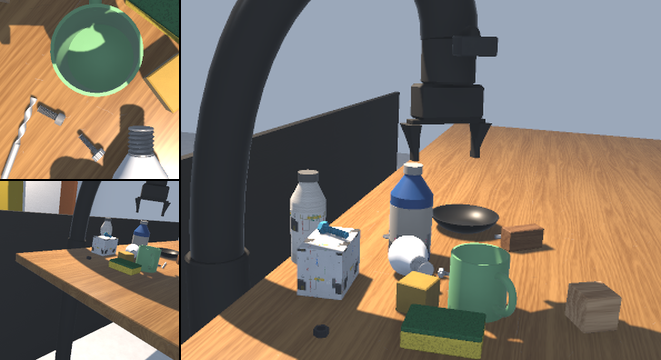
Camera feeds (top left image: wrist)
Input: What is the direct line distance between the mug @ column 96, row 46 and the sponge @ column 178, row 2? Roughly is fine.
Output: 0.09 m
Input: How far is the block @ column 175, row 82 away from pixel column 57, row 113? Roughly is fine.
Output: 0.13 m
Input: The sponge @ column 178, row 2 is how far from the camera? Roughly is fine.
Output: 0.29 m
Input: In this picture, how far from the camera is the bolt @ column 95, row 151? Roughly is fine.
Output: 0.31 m
